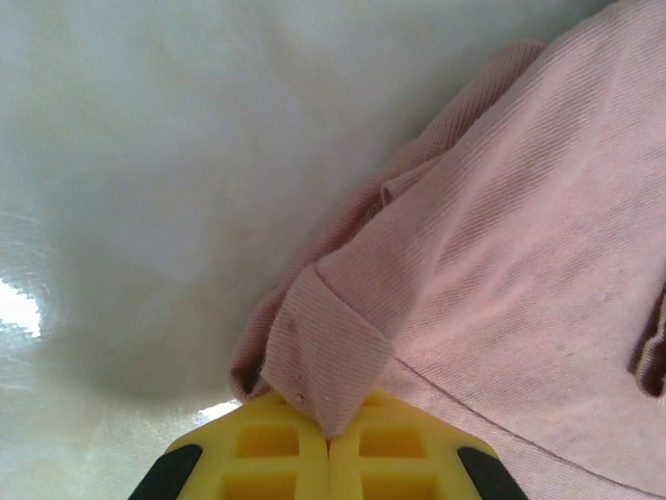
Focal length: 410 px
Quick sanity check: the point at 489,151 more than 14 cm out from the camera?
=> No.
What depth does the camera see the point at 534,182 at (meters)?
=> 0.095 m.
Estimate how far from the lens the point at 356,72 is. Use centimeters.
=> 8.6 cm.
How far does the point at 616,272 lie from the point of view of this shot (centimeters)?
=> 12.9 cm.
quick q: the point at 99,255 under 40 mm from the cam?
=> No.
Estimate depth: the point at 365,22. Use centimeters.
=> 8.4 cm.
